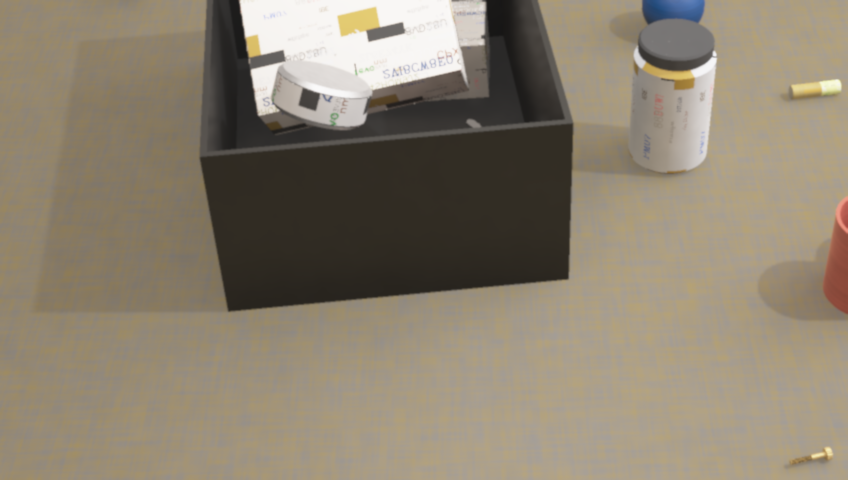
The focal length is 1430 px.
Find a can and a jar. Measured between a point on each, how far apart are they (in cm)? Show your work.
Can: pixel (321, 95), depth ≈ 120.7 cm
Jar: pixel (671, 95), depth ≈ 129.7 cm
Gap across the image ≈ 31.2 cm
Depth gap = 129.7 − 120.7 = 9.0 cm
Straight-line distance = √(gap across the image² + depth gap²) = √(31.2² + 9.0²) = 32.5 cm
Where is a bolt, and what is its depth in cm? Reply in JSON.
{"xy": [824, 454], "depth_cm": 108.6}
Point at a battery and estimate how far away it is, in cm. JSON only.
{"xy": [814, 89], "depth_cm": 143.7}
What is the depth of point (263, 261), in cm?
121.1
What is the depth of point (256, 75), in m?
1.311
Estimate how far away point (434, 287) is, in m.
1.248
